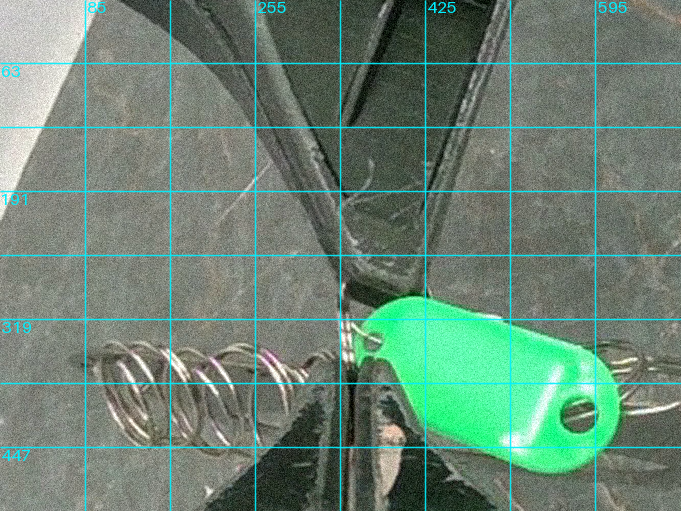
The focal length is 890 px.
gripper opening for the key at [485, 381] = 0.9 inches
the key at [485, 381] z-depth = 5.7 inches
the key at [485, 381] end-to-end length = 1.7 inches
